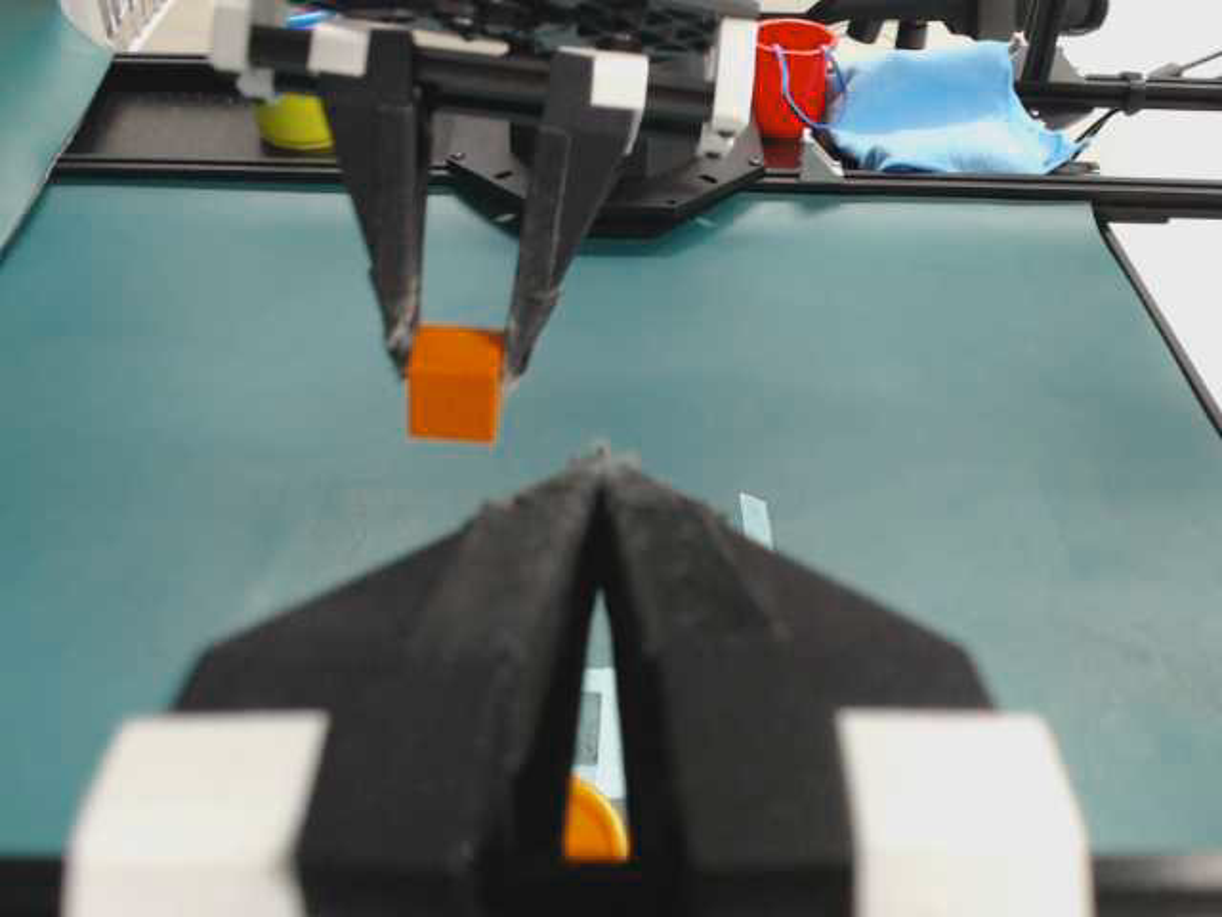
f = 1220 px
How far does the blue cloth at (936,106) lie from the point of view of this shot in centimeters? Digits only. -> 87.7
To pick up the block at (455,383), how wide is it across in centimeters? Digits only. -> 2.2
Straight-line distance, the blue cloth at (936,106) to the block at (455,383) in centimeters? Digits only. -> 70.2
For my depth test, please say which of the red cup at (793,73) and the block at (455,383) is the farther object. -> red cup
